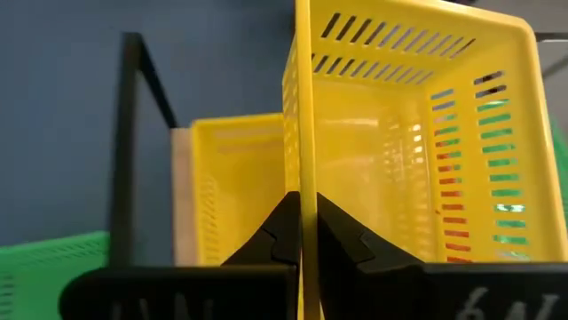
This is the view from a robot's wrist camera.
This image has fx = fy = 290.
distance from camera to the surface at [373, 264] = 59 millimetres
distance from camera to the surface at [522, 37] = 162 millimetres
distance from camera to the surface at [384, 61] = 184 millimetres
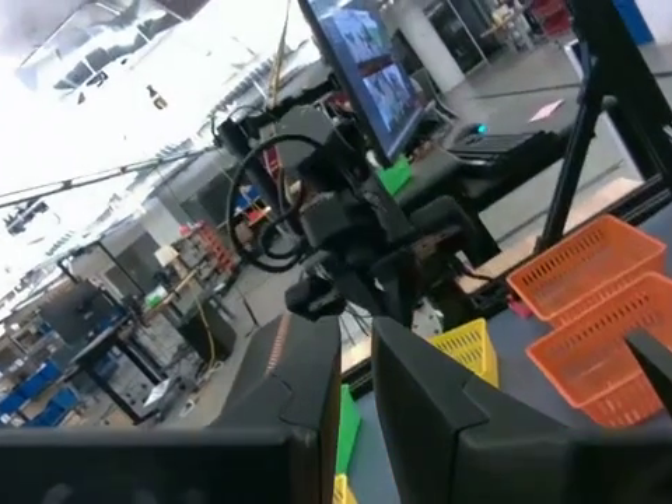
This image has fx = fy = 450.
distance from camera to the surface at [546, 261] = 619 millimetres
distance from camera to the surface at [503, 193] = 1010 millimetres
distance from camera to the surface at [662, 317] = 485 millimetres
